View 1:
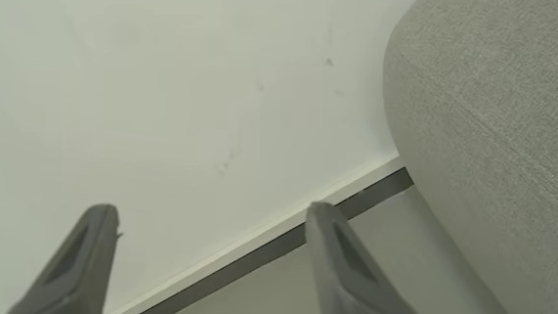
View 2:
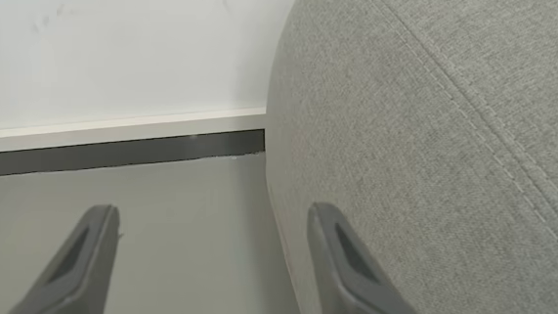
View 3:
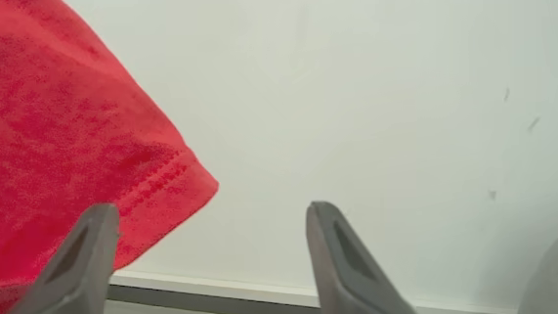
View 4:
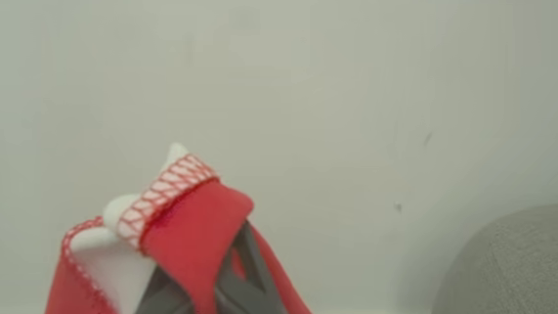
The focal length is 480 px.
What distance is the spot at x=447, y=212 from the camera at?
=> 58.9 cm
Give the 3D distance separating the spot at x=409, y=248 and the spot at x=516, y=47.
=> 26.0 cm
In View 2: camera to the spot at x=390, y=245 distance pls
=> 19.7 cm
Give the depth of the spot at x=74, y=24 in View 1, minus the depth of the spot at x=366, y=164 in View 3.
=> -8.3 cm
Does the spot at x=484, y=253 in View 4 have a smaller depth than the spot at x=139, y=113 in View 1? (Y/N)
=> Y
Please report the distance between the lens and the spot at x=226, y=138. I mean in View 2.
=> 57.1 cm
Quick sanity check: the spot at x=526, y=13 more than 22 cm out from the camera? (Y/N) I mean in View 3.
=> Y
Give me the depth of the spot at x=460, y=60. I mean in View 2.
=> 20.3 cm
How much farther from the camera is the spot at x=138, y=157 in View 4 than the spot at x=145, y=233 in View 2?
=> 8.3 cm
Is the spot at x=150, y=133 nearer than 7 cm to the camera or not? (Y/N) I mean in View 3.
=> N
